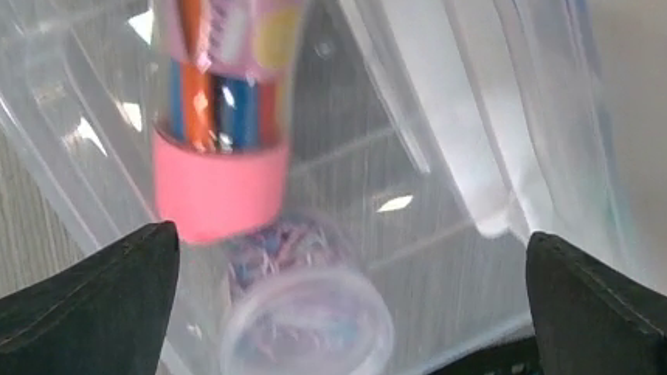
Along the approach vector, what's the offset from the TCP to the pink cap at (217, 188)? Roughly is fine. roughly 4 cm
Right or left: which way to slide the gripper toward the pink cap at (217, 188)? left
